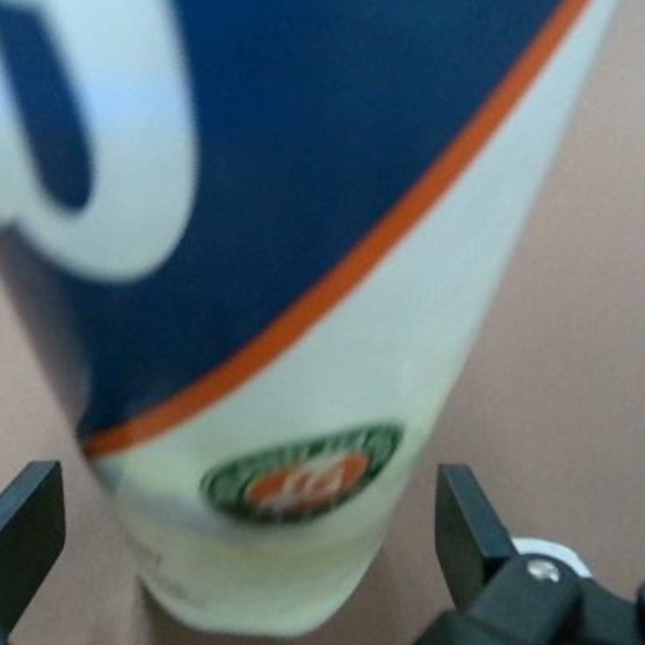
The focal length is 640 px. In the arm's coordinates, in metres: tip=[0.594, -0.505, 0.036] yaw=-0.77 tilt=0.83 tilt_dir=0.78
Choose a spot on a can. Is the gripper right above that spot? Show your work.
Can: pixel (301, 237)
Spot straight below the gripper: (249, 499)
Error right in the image ~ 0.010 m
Error up in the image ~ -0.010 m (measured parallel to the ground, though from here the point appears above the landing spot)
Image right, in the arm's axes = (cos(yaw), sin(yaw)) = (cos(-0.77), sin(-0.77)) = (0.718, -0.696)
Image up, in the arm's axes = (-sin(yaw), cos(yaw)) = (0.696, 0.718)
Move = error right * image right + error up * image up = 0.010 * (0.718, -0.696) + (-0.010) * (0.696, 0.718) = (0.000, -0.014) m
Goal = tip + move = (0.594, -0.505) + (0.000, -0.014) = (0.594, -0.519) m
Length of the move = sqrt(0.000**2 + (-0.014)**2) = 0.014 m
Lined up (within 0.02 m)? 0.014 < 0.02, so yes
